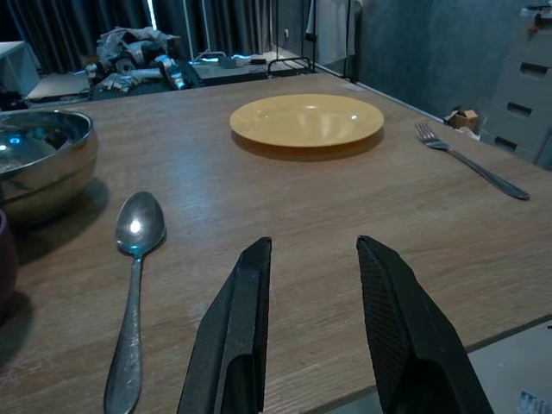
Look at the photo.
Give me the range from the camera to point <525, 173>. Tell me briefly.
Somewhere near 340 mm.
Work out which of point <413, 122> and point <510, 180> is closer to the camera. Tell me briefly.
Closer: point <510, 180>
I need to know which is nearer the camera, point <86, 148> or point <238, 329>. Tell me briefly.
Point <238, 329>, I think.
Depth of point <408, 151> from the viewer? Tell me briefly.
Looks like 396 mm.
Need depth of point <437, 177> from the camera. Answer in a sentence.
It's 342 mm away.
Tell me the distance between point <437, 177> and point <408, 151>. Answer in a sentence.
The distance is about 64 mm.
